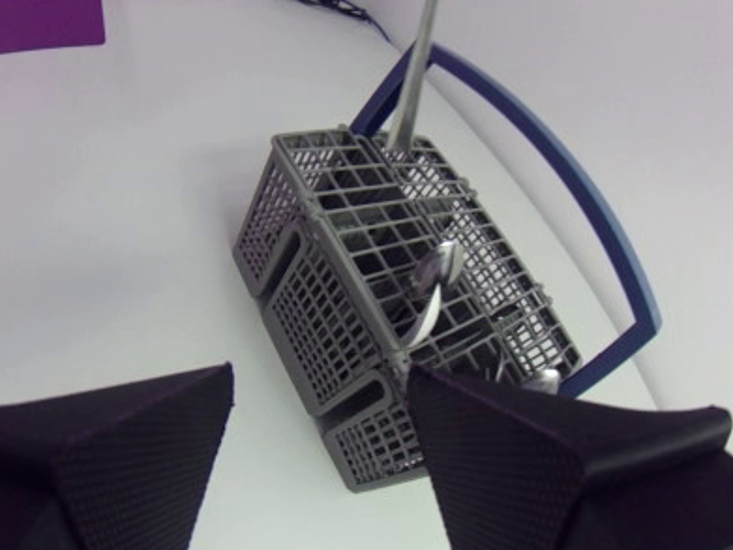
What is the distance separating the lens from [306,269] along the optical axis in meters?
0.257

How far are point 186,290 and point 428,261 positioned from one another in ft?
0.603

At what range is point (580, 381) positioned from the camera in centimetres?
19.6

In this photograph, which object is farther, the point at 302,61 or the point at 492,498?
the point at 302,61

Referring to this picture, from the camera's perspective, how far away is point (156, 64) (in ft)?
1.382

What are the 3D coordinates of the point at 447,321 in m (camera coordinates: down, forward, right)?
(0.025, 0.228, 0.044)

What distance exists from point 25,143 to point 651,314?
471 mm

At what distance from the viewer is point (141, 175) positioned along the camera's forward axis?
1.074 ft

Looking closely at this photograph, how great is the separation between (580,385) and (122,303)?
0.290 m

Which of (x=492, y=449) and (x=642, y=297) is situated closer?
(x=492, y=449)

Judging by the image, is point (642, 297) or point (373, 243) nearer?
point (642, 297)

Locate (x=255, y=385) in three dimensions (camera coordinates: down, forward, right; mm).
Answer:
(77, 279, -75)

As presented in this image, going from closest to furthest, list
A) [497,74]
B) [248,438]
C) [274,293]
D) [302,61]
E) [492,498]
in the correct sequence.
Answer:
[492,498] < [248,438] < [274,293] < [302,61] < [497,74]

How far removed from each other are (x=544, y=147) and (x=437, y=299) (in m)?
0.093

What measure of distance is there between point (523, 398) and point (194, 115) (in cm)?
43.4

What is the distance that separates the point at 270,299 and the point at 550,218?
51.3 cm

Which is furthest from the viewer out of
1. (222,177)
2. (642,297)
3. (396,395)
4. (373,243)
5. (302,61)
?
(302,61)

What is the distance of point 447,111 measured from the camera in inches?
27.76

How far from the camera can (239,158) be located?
395 mm

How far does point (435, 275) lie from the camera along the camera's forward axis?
8.22 inches

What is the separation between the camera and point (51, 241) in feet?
0.831

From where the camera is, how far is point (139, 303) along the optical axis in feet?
0.880

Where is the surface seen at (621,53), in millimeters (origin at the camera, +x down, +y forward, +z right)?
(-317, 483, 384)
